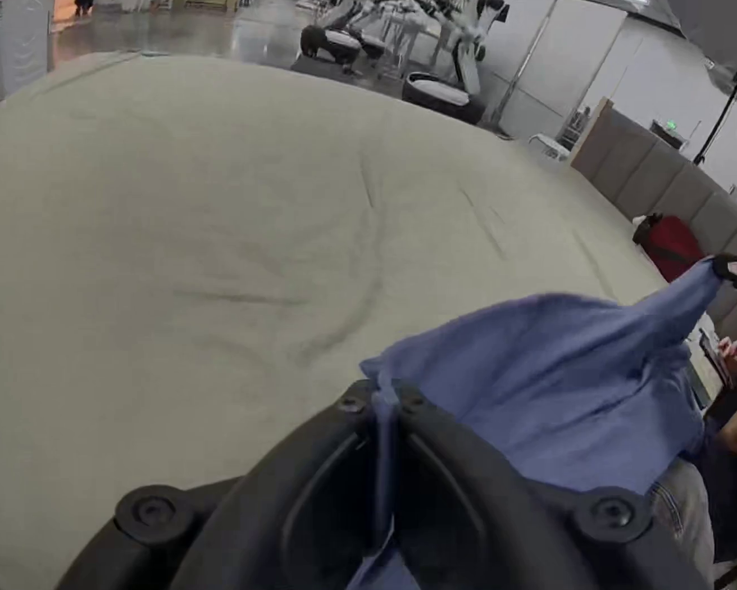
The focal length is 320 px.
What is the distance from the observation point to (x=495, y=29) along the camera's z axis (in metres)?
2.829

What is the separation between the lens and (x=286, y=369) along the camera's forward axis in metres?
0.241

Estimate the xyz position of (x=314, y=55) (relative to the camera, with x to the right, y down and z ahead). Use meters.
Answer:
(-0.648, -2.627, 2.840)

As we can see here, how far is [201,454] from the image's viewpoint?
0.180 meters

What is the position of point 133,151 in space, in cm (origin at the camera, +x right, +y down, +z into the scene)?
(-33.7, -18.6, 34.0)

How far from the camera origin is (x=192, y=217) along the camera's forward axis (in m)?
0.308

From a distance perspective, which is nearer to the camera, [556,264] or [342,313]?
[342,313]

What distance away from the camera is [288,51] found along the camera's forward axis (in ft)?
10.102

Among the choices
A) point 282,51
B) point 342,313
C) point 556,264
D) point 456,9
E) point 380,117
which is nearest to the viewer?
point 342,313

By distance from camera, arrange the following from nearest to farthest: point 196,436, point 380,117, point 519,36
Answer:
point 196,436, point 380,117, point 519,36

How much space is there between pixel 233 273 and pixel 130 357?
122mm

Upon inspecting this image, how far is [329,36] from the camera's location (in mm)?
2670

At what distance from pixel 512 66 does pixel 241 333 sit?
395.3 cm

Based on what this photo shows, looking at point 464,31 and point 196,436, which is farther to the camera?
point 464,31

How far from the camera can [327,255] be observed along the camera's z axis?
0.335 meters

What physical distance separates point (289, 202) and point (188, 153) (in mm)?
180

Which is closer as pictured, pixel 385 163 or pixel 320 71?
pixel 385 163

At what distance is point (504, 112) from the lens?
295.0 centimetres

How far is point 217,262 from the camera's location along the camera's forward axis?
0.929ft

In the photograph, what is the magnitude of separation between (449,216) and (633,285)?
518 mm

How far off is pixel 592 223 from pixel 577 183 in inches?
15.43

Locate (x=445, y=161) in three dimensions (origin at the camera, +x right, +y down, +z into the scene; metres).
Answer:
(0.168, -0.289, 0.641)

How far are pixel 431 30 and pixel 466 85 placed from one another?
1322 millimetres
